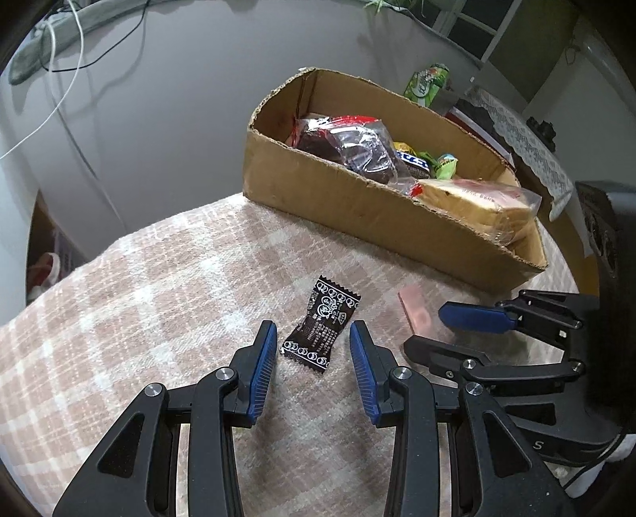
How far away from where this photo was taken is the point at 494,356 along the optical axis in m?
0.158

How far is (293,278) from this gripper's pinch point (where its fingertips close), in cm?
3.5

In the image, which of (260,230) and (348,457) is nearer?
(348,457)

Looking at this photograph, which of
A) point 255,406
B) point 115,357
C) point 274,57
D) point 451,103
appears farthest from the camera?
point 451,103

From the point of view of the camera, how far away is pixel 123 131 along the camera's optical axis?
1.049 ft

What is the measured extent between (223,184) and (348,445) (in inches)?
26.79

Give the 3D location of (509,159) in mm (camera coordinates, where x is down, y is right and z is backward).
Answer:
(-382, 716, -618)

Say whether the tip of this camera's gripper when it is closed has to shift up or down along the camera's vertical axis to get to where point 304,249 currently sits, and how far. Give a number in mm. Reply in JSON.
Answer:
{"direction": "up", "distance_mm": 44}

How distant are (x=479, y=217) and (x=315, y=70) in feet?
0.670

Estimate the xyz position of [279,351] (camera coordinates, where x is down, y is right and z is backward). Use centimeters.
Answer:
(4.8, -1.9, -12.7)

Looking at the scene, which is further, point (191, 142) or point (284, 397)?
point (191, 142)

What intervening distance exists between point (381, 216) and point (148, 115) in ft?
1.615

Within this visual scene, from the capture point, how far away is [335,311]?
0.136 m

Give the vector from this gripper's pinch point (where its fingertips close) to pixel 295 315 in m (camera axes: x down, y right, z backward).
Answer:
(-0.005, -0.010, -0.009)

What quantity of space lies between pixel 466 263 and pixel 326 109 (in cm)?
21.3

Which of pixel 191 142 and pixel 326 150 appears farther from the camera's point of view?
pixel 191 142

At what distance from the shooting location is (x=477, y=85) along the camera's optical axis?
729 millimetres

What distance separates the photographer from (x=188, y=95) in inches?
13.99

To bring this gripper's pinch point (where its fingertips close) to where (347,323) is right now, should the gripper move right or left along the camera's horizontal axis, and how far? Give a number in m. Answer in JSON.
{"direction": "right", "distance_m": 0.021}

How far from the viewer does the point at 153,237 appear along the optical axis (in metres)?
0.138

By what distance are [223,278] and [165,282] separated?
0.037 meters

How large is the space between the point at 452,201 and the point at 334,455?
0.597 ft

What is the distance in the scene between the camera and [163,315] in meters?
0.119

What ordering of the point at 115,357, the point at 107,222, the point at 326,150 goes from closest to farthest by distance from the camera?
the point at 115,357 < the point at 326,150 < the point at 107,222

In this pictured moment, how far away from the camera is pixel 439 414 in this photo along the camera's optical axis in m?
0.062

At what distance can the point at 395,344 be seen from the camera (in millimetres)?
145

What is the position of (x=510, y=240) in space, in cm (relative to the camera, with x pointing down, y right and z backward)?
(-1.7, 13.7, -12.9)
